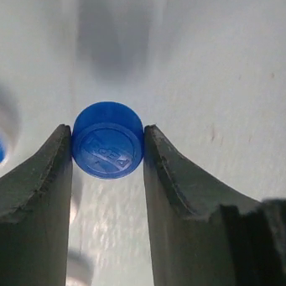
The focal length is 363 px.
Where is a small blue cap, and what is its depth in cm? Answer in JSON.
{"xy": [108, 139], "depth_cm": 13.6}
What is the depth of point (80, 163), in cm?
14.1
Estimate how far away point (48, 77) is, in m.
0.168
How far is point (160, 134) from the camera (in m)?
0.130
